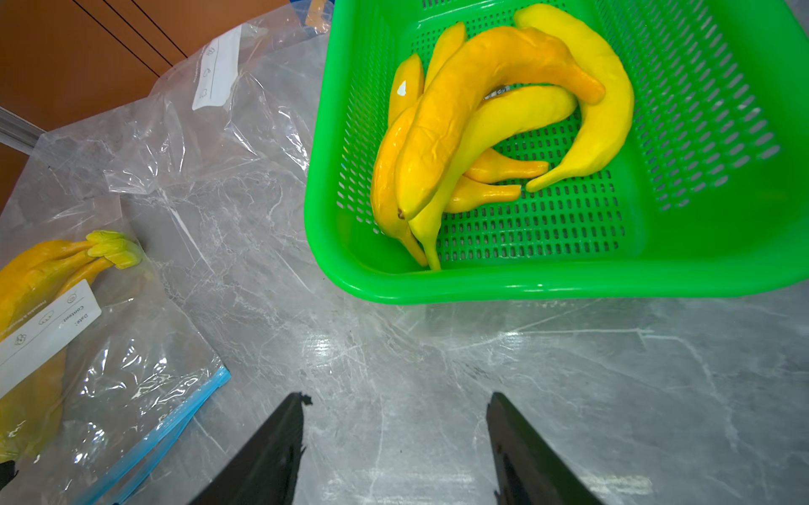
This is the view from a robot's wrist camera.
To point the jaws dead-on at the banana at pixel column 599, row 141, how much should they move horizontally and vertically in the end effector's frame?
Move the gripper 152 millimetres right and 59 millimetres up.
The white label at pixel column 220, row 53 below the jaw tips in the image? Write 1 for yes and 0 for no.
0.
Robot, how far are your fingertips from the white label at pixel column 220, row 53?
About 382 millimetres straight-line.
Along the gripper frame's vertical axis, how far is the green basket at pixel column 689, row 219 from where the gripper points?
Go 22 millimetres up.
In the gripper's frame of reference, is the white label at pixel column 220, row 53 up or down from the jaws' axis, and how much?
It's 126 millimetres up.
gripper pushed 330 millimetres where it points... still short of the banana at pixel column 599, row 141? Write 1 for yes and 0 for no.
0
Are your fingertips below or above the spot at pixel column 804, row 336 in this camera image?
In the camera image, the fingertips are below the spot at pixel column 804, row 336.
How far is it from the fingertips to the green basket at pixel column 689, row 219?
214 millimetres away.
